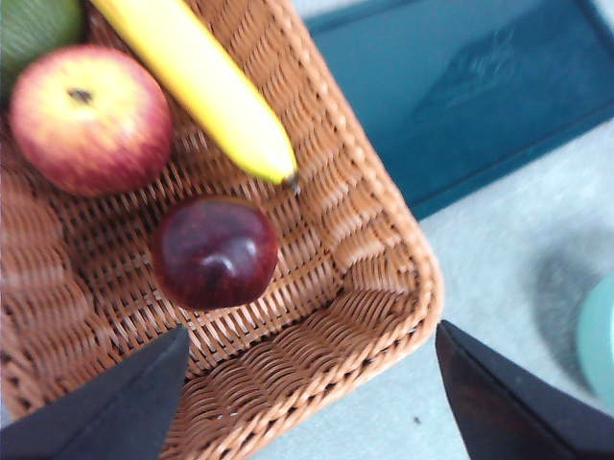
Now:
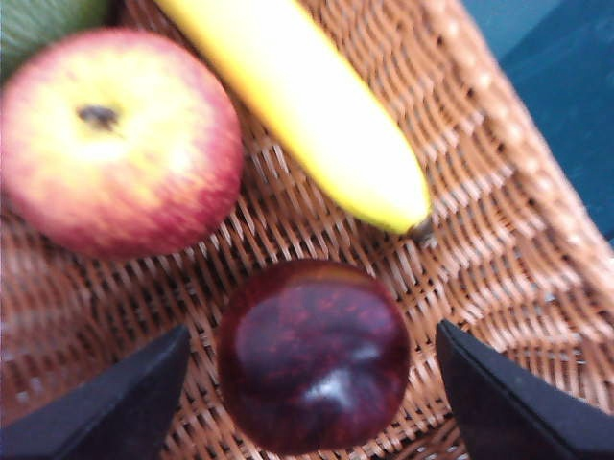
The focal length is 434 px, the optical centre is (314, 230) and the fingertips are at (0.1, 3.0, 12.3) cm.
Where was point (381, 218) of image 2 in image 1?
[265, 173]
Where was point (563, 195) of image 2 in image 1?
[370, 157]
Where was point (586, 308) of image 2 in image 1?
[385, 225]
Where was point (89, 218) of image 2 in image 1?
[73, 154]
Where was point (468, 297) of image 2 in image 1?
[328, 232]
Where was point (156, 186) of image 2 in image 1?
[115, 137]
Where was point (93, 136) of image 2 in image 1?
[77, 106]
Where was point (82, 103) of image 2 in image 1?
[71, 87]
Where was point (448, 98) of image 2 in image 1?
[306, 99]
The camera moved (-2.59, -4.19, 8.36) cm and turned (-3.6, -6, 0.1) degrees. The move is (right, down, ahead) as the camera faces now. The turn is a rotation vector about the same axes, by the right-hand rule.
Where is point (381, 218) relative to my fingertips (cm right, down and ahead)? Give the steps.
Same point in image 1: (265, 173)
Lens distortion: small
Corrected for the turn = (265, 173) rotated by (3.6, 6, -0.1) degrees = (310, 145)
Shift in y = 145 − 218 = -73 px
Pixels from centre = 145 − 230 = -85 px
Depth = (focal length × move down − pixels from centre × move ahead) ÷ shift = (434 × (-4.19) − (-85) × 8.36) ÷ (-73) = (-1818.46 − (-710.6)) ÷ (-73) = -1107.86 ÷ (-73) = 15.2 cm
Right of the camera = (x − centre x) × depth ÷ focal length = (381 − 314) × 15.2 ÷ 434 = 2.3 cm
Down from the camera = (y − centre y) × depth ÷ focal length = (218 − 230) × 15.2 ÷ 434 = -0.4 cm
Offset = (right, down, depth) − fingertips = (2.3, -0.4, 15.2) − (0.1, 3.0, 12.3) = (2.2, -3.4, 2.9) cm
Between the fingers? no
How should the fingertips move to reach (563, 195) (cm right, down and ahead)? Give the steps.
Same point in image 1: (370, 157)
Lens distortion: small
Corrected for the turn = (370, 157) rotated by (3.6, 6, -0.1) degrees = (418, 127)
Shift in x = 418 − 563 = -145 px
Pixels from centre = 418 − 314 = 104 px
Depth = (focal length × move right − pixels from centre × move ahead) ÷ shift = (434 × (-2.59) − 104 × 8.36) ÷ (-145) = (-1124.06 − 869.44) ÷ (-145) = -1993.5 ÷ (-145) = 13.7 cm
Right of the camera = (x − centre x) × depth ÷ focal length = (563 − 314) × 13.7 ÷ 434 = 7.9 cm
Down from the camera = (y − centre y) × depth ÷ focal length = (195 − 230) × 13.7 ÷ 434 = -1.1 cm
Offset = (right, down, depth) − fingertips = (7.9, -1.1, 13.7) − (0.1, 3.0, 12.3) = (7.8, -4.1, 1.4) cm
Between the fingers? no
